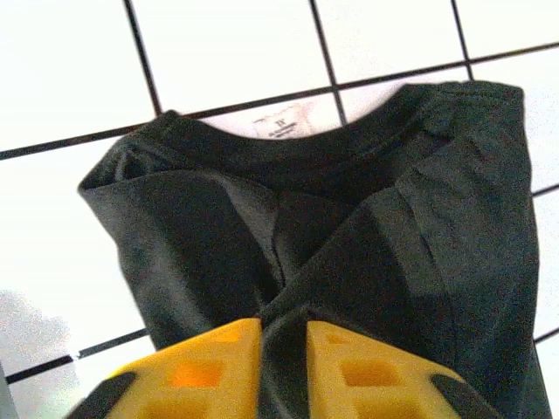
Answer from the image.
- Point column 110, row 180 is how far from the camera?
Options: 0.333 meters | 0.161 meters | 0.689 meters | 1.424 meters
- 0.161 meters
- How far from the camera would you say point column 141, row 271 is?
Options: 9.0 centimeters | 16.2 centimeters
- 16.2 centimeters
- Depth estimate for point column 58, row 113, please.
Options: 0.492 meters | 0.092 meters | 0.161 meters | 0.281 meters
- 0.161 meters
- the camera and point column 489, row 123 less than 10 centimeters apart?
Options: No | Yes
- No
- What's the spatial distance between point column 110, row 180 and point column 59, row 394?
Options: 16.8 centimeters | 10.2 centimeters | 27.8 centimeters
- 10.2 centimeters
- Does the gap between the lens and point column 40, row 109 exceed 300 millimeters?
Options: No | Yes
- No
